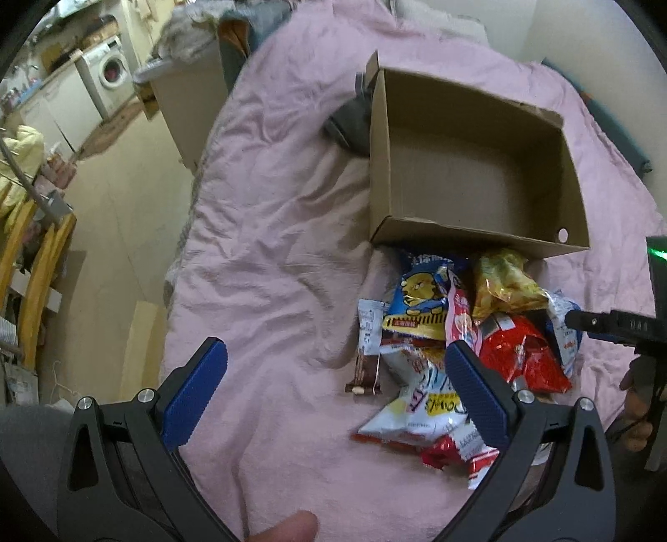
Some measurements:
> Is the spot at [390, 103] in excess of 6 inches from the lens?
yep
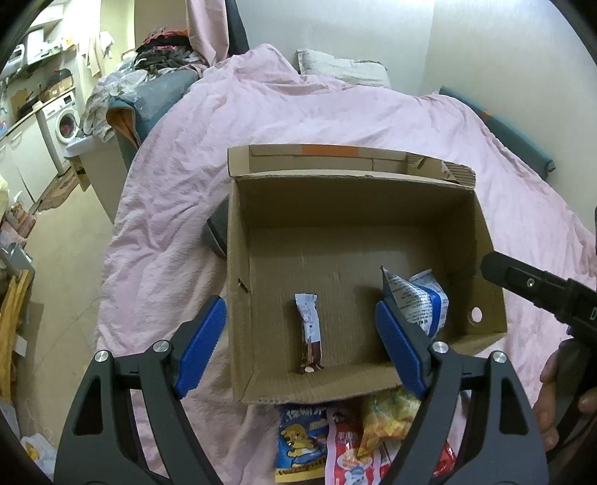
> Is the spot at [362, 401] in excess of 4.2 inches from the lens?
yep
